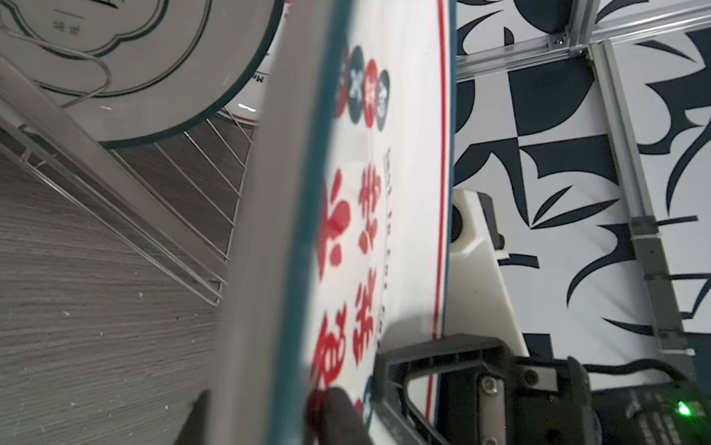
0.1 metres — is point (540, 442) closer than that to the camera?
no
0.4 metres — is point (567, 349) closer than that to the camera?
no
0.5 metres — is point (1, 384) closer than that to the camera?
yes
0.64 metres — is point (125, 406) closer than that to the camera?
yes
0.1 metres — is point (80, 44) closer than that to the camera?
no
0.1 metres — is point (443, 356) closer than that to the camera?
no
